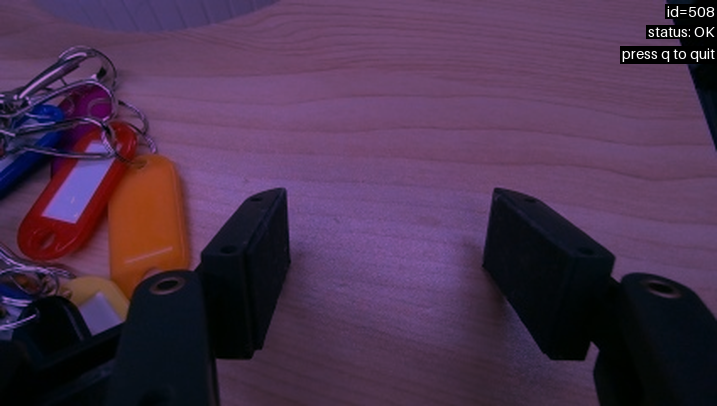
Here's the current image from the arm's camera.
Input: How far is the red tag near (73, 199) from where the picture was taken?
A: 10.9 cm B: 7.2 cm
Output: A
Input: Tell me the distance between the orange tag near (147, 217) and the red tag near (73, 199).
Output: 2.4 cm.
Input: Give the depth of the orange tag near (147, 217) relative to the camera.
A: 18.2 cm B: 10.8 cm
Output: B
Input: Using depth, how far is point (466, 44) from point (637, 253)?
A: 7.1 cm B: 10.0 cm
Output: B
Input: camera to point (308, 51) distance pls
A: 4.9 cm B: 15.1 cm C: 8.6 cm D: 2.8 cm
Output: B
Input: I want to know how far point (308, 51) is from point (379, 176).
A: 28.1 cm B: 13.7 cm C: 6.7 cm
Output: C
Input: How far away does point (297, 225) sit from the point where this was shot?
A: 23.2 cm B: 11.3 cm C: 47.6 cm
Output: B
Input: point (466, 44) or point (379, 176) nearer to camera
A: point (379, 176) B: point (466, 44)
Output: A
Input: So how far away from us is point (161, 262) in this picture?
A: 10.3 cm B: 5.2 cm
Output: A
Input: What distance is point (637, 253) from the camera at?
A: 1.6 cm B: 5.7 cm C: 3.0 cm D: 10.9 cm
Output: D
